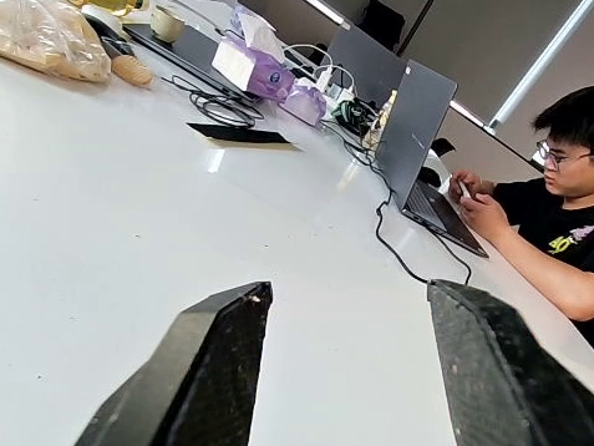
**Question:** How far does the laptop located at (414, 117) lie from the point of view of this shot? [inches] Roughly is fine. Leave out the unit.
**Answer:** 30

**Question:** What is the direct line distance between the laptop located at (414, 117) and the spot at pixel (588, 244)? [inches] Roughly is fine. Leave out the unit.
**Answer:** 22

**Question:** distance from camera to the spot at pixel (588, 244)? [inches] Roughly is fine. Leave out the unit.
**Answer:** 34

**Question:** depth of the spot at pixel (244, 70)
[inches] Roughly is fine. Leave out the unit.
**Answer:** 28

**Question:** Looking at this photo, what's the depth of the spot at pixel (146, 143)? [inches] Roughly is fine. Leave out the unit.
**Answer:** 17

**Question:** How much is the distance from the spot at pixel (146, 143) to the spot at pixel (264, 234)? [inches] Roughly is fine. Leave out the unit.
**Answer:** 6

